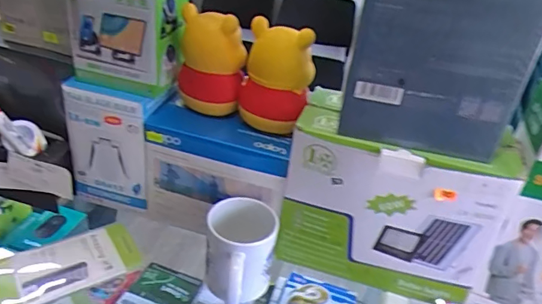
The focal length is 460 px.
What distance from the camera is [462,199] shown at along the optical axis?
1.576 feet

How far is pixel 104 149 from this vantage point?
1.864ft

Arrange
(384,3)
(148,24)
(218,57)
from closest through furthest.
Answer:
(384,3)
(148,24)
(218,57)

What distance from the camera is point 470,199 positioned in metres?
0.479

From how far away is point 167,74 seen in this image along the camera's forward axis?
0.538 metres

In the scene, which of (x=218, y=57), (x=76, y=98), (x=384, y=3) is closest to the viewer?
(x=384, y=3)

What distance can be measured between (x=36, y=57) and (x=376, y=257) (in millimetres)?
469

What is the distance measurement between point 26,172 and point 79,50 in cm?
17.3

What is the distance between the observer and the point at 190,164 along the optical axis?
21.77 inches

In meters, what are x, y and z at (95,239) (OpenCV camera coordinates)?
(-0.215, 0.108, 0.567)

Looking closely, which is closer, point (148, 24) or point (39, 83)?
point (148, 24)

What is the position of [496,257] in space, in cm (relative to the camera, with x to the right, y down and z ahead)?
(25.5, 12.0, 52.4)

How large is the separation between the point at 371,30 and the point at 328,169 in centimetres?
15.3

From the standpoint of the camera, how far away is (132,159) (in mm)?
568

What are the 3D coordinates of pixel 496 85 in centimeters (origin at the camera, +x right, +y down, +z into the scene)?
(21.1, -6.2, 43.4)

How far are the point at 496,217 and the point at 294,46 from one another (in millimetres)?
284

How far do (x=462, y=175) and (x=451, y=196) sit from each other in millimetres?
28

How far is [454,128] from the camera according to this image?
46.4cm

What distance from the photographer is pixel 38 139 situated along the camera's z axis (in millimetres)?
576

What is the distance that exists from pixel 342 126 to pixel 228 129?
0.138 m

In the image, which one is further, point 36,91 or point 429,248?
point 36,91

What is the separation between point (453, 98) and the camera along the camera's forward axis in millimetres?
444

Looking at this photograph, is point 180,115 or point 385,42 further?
point 180,115
